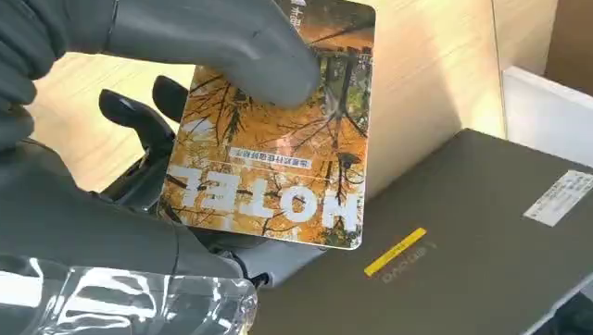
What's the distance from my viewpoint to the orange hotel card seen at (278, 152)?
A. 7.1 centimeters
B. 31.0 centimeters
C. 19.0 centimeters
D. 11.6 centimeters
D
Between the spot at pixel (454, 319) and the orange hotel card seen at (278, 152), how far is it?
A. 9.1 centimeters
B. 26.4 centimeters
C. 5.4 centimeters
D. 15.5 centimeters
B
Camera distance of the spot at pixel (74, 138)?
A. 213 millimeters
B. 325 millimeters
B
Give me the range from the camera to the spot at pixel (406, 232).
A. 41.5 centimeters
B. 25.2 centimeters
A
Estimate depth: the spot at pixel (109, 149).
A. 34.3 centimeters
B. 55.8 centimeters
A
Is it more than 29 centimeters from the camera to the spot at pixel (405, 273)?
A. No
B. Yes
B
